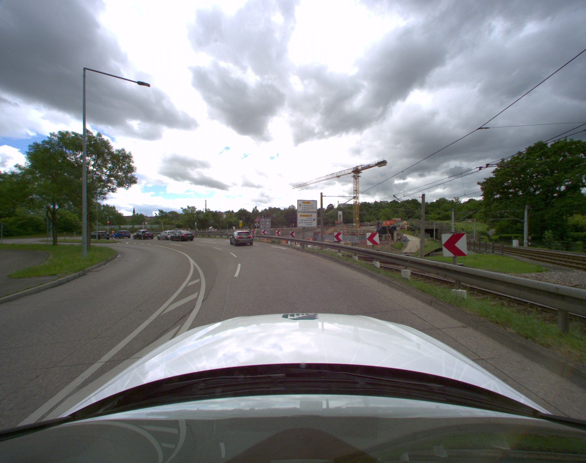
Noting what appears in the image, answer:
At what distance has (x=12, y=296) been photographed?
18.5 ft

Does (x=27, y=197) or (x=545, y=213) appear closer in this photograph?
(x=27, y=197)

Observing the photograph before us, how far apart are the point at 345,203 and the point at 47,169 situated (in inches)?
859

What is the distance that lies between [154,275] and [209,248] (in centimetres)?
1271

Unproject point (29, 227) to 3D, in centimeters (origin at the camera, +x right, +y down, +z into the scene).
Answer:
(-6220, -71, 5087)

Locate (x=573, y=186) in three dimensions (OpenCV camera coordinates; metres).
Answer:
(50.69, -7.99, 40.22)

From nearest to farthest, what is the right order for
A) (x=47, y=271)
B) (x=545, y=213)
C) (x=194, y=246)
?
(x=47, y=271), (x=194, y=246), (x=545, y=213)

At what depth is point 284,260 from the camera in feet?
36.4

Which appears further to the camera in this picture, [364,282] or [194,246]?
[194,246]

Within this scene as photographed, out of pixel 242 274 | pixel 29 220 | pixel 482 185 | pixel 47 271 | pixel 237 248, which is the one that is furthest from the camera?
pixel 29 220

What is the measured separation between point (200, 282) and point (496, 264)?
58.6ft

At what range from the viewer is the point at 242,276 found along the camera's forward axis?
7484 mm

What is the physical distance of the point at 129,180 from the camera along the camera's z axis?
1973 centimetres

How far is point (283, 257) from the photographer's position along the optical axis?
12.4 m

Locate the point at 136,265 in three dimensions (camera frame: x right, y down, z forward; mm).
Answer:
(-8256, 1769, 11304)

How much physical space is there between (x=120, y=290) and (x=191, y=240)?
28014 mm

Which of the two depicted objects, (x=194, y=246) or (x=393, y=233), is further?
(x=393, y=233)

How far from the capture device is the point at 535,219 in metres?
44.3

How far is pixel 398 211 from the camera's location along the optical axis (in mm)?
19905

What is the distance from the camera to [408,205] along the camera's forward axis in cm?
2003

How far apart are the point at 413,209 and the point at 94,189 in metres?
26.3

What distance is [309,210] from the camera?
18796 millimetres

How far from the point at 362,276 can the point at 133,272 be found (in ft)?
30.4
